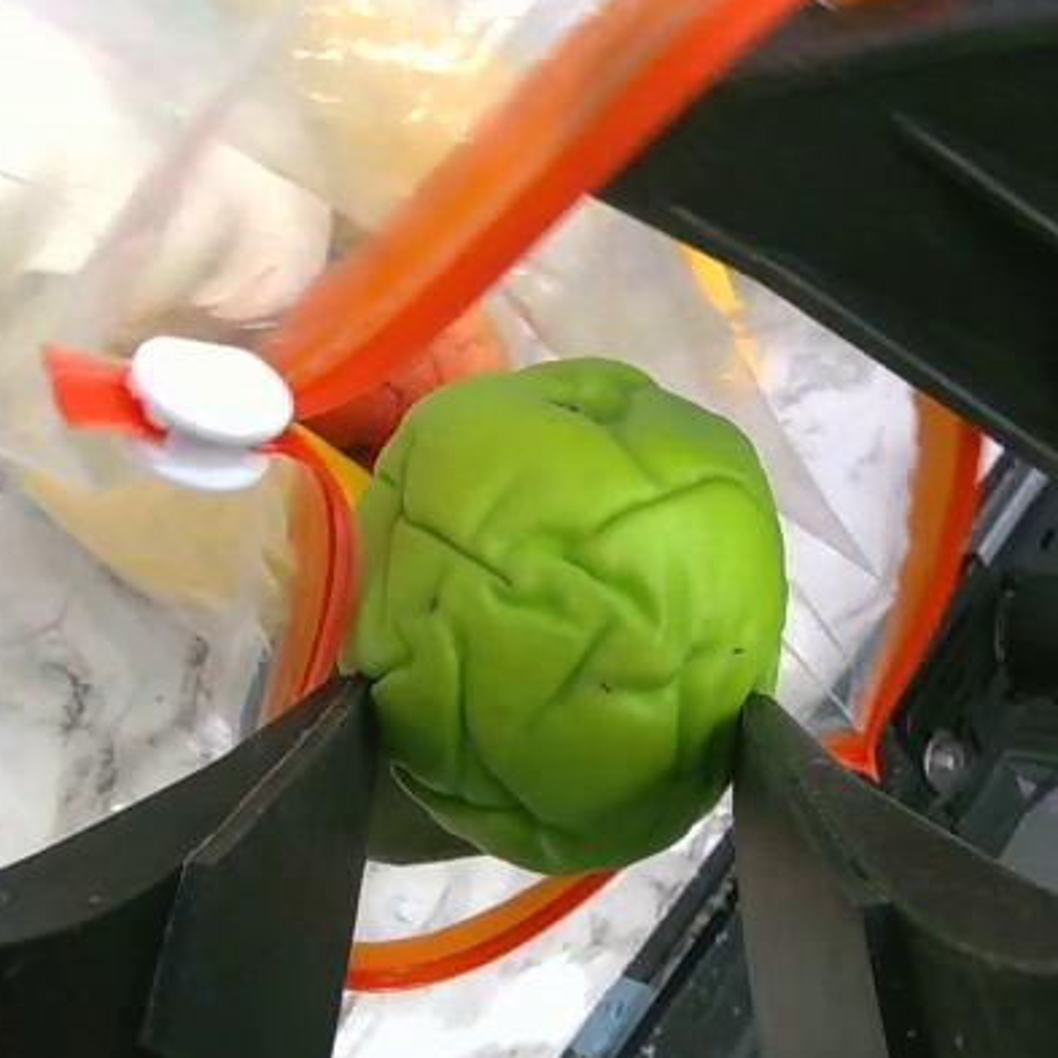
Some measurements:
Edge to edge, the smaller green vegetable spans 2.2 inches.
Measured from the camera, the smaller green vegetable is 4.9 inches away.
